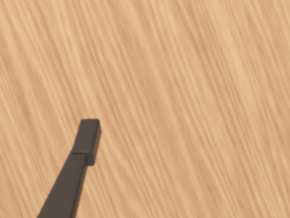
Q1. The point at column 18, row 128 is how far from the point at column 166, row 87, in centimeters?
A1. Straight line: 15.6 centimeters.

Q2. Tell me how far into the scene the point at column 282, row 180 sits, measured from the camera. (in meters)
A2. It's 0.380 meters away.

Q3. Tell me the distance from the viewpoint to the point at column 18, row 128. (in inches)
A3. Its depth is about 15.6 inches.

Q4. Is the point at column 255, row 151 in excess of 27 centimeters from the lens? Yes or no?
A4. yes

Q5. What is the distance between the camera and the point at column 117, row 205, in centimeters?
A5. 39.3 centimeters, roughly.

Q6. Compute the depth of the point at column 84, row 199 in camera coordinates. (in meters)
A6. The camera is 0.395 meters from the point at column 84, row 199.

